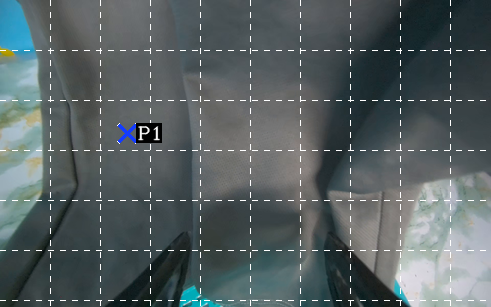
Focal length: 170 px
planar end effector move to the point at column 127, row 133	4 in left, 1 in up.
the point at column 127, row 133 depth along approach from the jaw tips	2 in.
